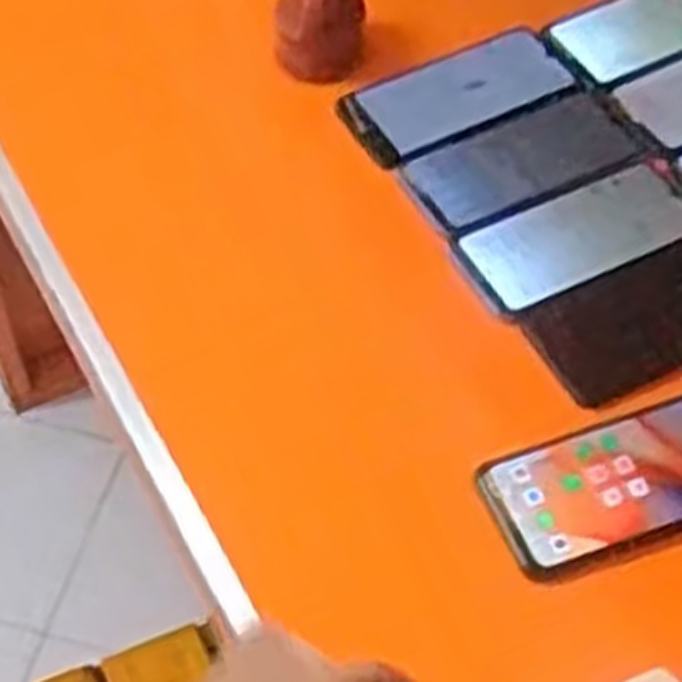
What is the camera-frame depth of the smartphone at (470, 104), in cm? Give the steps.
Edge pixels: (355, 138), (548, 50)
Physical span across the line of sight ≈ 15.4 cm
Apparent span = √((548 - 355)² + (138 - 50)²) = 212 px
Focal length ≈ 1290 px
Distance = focal length × physical span / apparent span = 1290 × 15.4 / 212 = 93.7 cm
